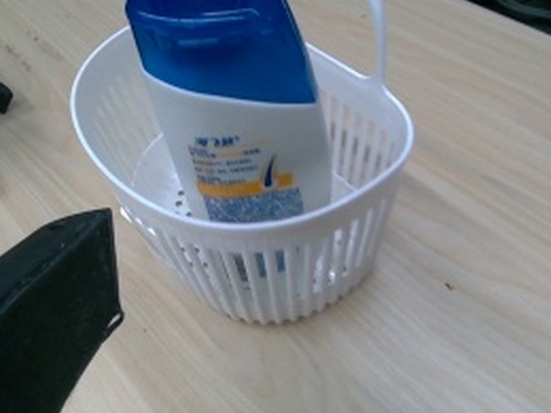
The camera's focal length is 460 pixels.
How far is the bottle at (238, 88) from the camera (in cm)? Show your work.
True size ≈ 5.4 cm
Endpoints: (156, 112), (313, 67)
Size in pixels = sqrt((313 - 156)^2 + (112 - 67)^2) = 163 px
Depth = focal length * true size / size in pixels = 460 * 5.4 / 163 = 15.2 cm
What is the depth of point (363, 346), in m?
0.233
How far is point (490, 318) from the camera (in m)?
0.239
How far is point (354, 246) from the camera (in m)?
0.204
